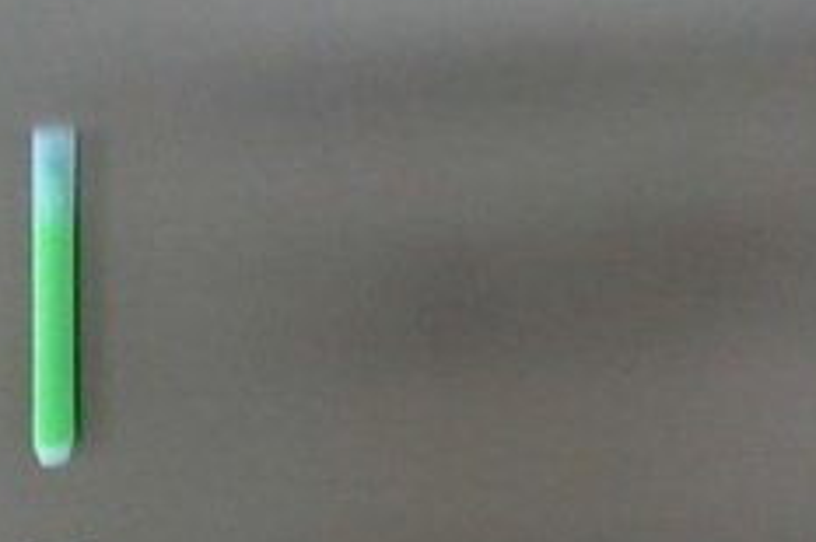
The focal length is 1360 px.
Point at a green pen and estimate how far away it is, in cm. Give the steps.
Pixel: (50, 141)
Opposite edges: (54, 124), (54, 466)
Size in pixels = 466 - 124 = 342 px
Physical size ≈ 13.8 cm
Distance from the camera = focal length * physical size / size in pixels = 1360 * 13.8 / 342 = 54.9 cm
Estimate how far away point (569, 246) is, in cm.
51.7
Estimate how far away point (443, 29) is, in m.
0.50
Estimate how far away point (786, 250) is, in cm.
51.7
